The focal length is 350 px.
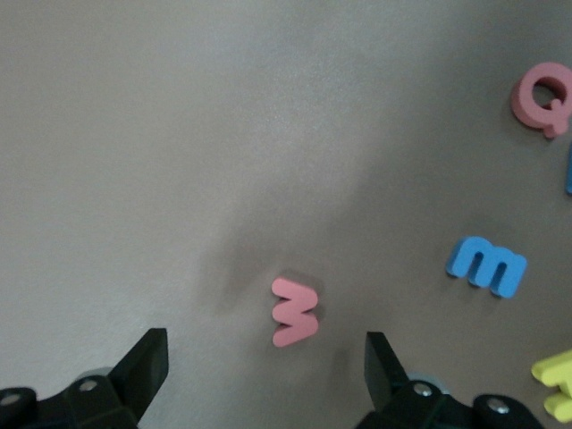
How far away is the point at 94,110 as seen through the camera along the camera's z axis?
18.9 centimetres

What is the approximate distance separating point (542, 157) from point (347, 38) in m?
0.13

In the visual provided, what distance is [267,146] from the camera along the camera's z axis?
0.19 meters

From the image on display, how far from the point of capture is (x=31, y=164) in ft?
0.62

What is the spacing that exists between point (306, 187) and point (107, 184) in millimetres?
109

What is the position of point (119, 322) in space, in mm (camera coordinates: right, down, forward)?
(-93, 57, 189)

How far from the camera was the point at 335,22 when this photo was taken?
190 millimetres

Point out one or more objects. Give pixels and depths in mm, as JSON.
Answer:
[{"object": "blue m-shaped letter", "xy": [487, 264], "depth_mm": 183}]

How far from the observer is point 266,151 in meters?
0.19

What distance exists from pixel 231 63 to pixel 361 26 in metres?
0.07

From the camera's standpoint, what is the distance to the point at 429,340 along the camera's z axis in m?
0.19

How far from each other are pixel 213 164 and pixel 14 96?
0.12m

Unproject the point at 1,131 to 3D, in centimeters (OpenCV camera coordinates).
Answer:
(-15.7, -4.7, 18.8)

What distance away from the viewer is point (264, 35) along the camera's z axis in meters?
0.19

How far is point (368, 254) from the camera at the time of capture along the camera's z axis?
0.19 metres
